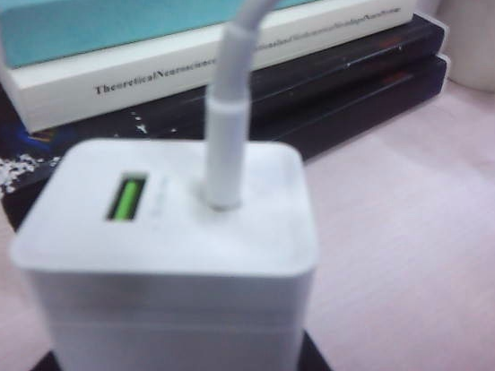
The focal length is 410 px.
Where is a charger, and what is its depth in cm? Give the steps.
Location: (171, 245)
Opposite edges: (11, 255), (316, 255)
Span in the image = 316 - 11 = 305 px
Physical span ≈ 4.7 cm
Depth = focal length × physical span / span in the image = 410 × 4.7 / 305 = 6.3 cm
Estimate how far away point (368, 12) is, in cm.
25.4
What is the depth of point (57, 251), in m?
0.063
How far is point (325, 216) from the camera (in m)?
0.202
